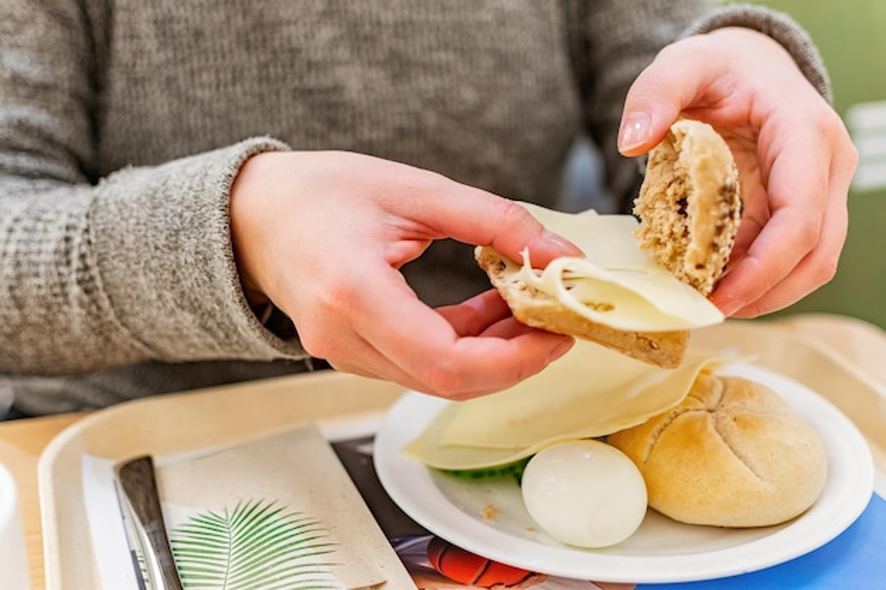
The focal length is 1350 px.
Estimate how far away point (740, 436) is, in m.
0.584
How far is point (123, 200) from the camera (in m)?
0.645
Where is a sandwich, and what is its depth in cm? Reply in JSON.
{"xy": [637, 255], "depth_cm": 57.9}
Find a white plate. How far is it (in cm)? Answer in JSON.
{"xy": [656, 531], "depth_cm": 58.3}
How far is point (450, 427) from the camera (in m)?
0.629
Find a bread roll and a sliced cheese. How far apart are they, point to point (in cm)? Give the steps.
Bread roll: pixel (729, 456), depth ~ 57.5 cm
Sliced cheese: pixel (555, 406), depth ~ 62.5 cm
Difference in the image plane ~ 7.2 cm
Depth difference = 62.5 - 57.5 = 5.0 cm
Straight-line distance = sqrt(difference in the image plane**2 + depth difference**2) = sqrt(7.2**2 + 5.0**2) = 8.8 cm
